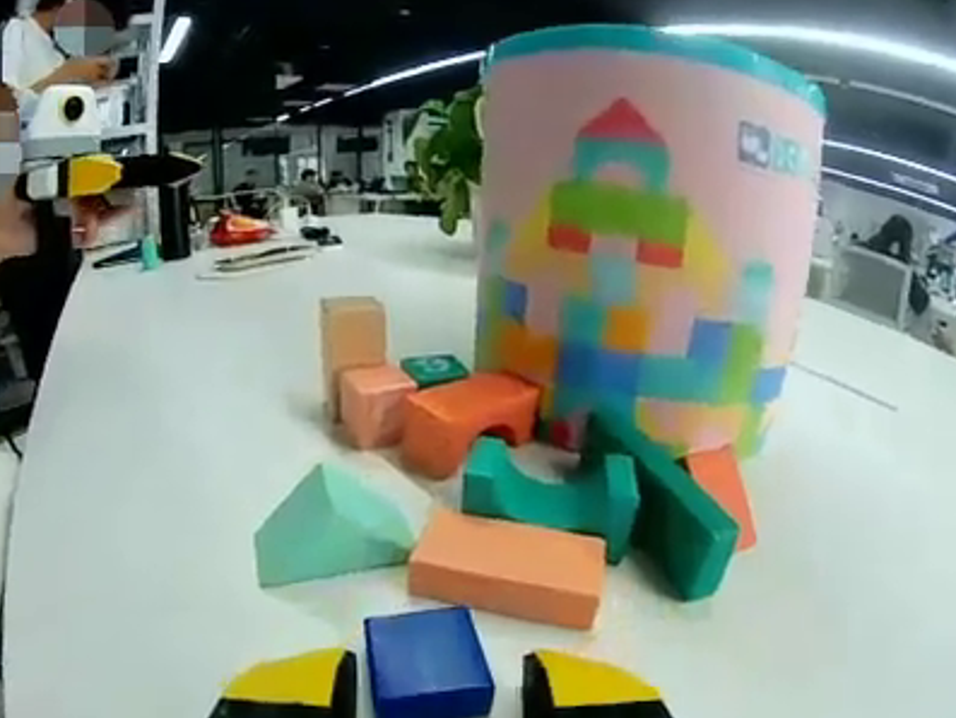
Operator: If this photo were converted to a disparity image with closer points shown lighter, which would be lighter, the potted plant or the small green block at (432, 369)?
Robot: the small green block
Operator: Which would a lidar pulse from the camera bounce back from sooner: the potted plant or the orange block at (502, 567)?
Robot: the orange block
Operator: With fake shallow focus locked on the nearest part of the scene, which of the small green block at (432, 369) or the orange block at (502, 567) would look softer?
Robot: the small green block
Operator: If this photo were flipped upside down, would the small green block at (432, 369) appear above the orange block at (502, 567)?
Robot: no
